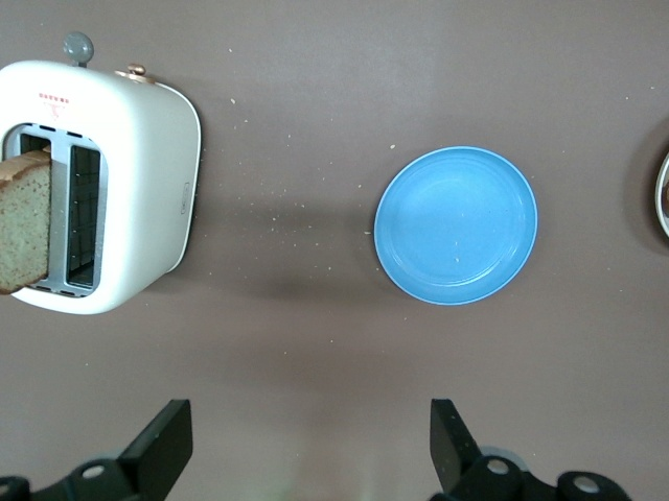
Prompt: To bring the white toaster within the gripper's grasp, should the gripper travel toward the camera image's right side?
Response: No.

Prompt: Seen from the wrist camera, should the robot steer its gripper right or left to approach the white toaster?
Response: Left.

